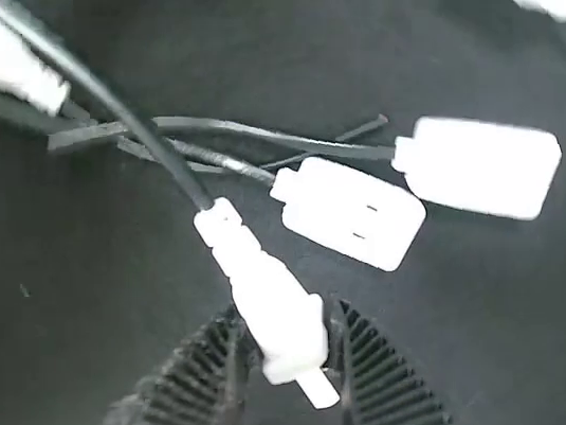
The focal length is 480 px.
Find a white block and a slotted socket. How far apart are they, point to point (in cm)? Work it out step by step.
White block: pixel (480, 165), depth ≈ 17.7 cm
Slotted socket: pixel (353, 212), depth ≈ 18.2 cm
Gap in the image plane ≈ 4.9 cm
Depth gap = 18.2 - 17.7 = 0.5 cm
Distance = √(gap in the image plane² + depth gap²) = √(4.9² + 0.5²) = 4.9 cm
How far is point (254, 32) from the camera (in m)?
0.18
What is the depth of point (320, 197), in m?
0.18
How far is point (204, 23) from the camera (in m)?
0.17
